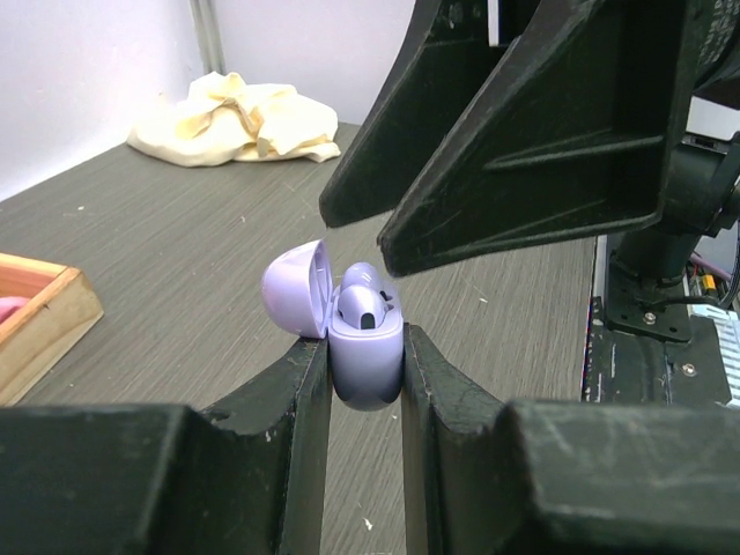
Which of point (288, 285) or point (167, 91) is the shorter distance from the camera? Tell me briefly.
Point (288, 285).
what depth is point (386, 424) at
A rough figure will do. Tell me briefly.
The camera is 332 mm from point (386, 424).
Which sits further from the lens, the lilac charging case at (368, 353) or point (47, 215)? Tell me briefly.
Point (47, 215) is farther.
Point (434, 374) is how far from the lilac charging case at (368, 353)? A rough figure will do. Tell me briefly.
I get 20 mm.
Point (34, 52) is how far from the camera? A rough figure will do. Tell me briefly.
About 595 mm from the camera.
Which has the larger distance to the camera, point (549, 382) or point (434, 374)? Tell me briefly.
Point (549, 382) is further.
